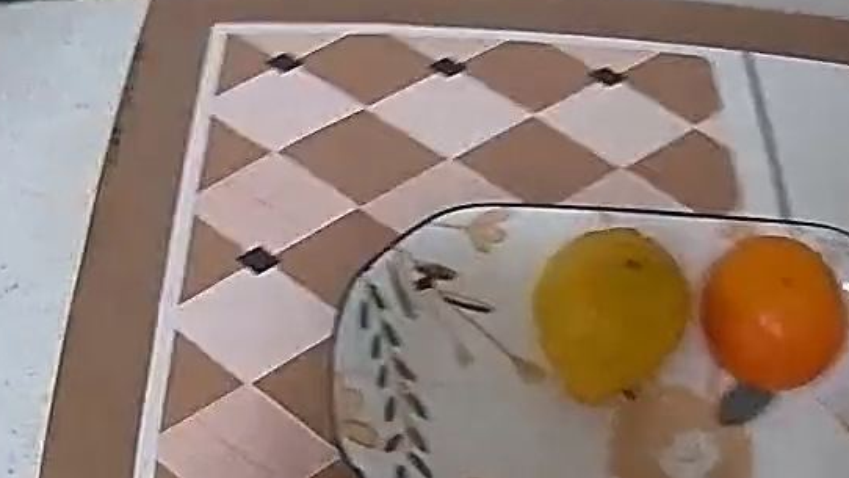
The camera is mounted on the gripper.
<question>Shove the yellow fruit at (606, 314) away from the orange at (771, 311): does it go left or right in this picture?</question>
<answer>left</answer>
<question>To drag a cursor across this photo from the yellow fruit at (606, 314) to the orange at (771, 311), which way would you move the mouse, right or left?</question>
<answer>right</answer>
